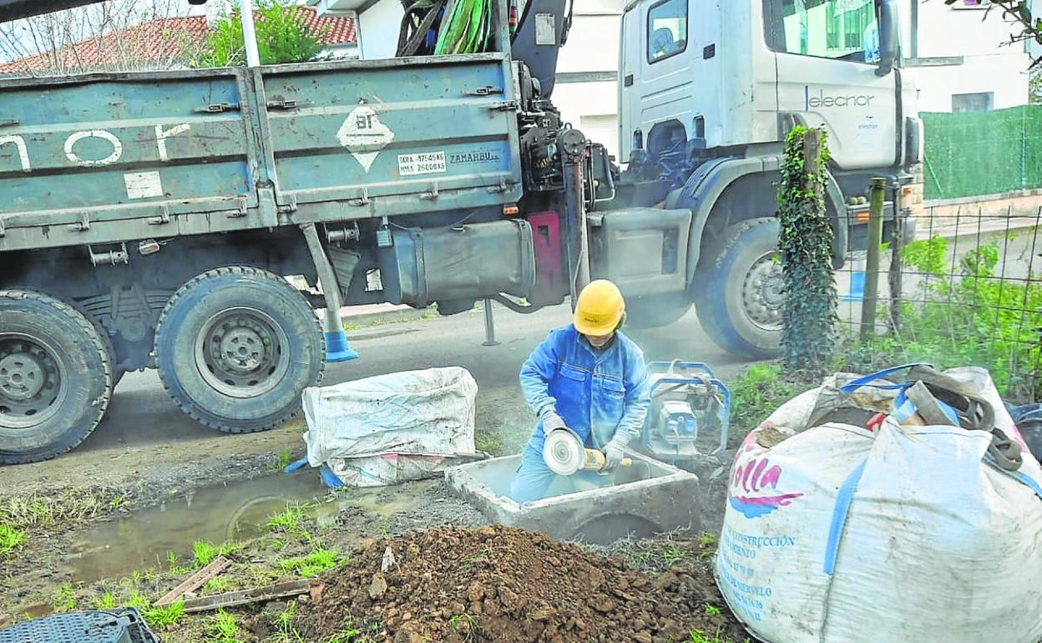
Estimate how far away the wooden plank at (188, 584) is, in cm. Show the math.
Opposite edges: (160, 607), (227, 557)
Physical size ≈ 36.3 cm
Size in the image = √((227 − 160)² + (607 − 557)²) = 84 px
Focal length ≈ 840 px
Depth = focal length × physical size / size in the image = 840 × 36.3 / 84 = 363.0 cm
